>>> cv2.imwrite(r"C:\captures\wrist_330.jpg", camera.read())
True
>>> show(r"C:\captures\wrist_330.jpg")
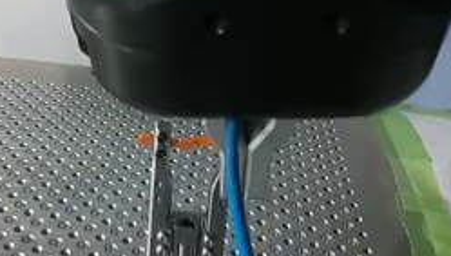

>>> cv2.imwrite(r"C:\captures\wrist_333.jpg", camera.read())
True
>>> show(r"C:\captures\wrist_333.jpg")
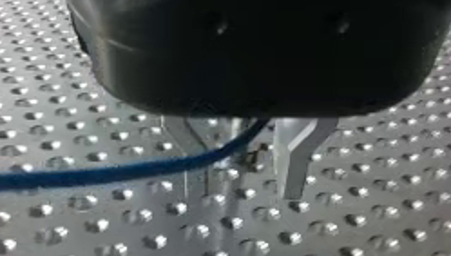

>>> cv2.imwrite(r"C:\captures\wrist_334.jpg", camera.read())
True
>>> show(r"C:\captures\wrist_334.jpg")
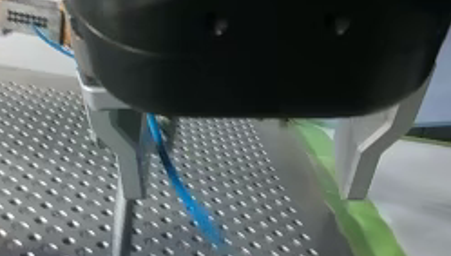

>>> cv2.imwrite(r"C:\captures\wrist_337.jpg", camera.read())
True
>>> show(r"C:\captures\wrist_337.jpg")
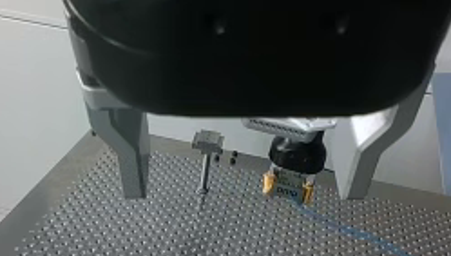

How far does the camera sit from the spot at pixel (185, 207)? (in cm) The depth is 85.9 centimetres.
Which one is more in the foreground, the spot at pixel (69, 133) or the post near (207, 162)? That's the post near (207, 162).
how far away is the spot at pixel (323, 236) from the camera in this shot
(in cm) Somewhere near 83.9 centimetres.
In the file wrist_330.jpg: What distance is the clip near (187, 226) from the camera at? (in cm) Its depth is about 22.9 centimetres.
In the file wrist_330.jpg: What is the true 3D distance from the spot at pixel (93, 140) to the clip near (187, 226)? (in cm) It's about 31.6 centimetres.
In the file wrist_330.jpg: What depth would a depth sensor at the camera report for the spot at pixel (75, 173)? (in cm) 46.9 centimetres, roughly.
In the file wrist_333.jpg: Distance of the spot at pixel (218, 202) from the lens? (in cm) It's 19.3 centimetres away.
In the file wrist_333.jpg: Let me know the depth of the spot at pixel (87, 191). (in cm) Around 18.8 centimetres.
